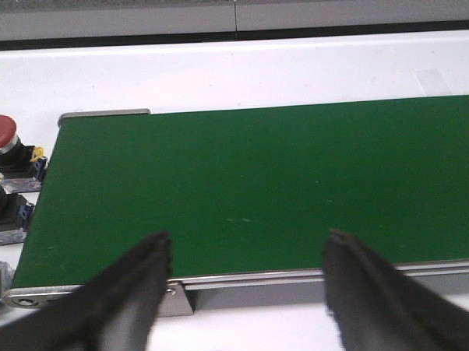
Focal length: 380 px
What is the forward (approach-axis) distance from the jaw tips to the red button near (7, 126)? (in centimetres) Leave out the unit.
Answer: 22.2
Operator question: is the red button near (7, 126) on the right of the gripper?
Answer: Nope
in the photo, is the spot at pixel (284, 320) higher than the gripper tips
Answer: Nope
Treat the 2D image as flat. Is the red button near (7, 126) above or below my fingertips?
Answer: Above
